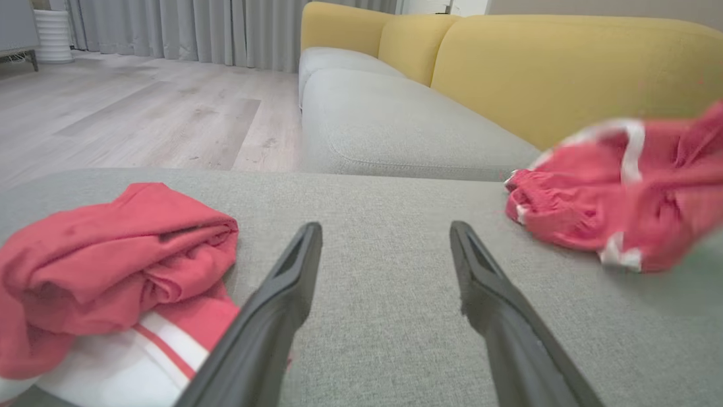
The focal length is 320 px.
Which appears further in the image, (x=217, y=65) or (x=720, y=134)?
(x=217, y=65)

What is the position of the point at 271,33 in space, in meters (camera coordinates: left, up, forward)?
(0.883, 1.675, 3.233)

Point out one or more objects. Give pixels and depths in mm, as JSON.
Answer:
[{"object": "garment", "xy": [648, 188], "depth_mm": 254}]

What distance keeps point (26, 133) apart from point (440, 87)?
1.726 meters

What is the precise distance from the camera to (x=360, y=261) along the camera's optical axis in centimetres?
25.3

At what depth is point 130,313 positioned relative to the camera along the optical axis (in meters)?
0.158

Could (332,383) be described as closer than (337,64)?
Yes

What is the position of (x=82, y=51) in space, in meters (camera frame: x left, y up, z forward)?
(2.506, 1.369, 2.964)

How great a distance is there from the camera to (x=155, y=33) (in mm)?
3053

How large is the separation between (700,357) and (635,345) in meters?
0.053

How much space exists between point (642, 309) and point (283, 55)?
11.956ft

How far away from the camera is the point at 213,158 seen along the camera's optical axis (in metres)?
1.311

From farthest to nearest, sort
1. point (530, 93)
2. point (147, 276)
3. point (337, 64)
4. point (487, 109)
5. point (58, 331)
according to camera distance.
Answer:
1. point (337, 64)
2. point (487, 109)
3. point (530, 93)
4. point (147, 276)
5. point (58, 331)

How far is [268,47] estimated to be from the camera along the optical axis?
3.289 metres

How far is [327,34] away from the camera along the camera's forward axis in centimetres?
254.9

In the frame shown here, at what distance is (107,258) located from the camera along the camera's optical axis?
0.514ft

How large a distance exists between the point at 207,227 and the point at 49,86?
249.2cm

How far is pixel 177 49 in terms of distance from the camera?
3.153 metres
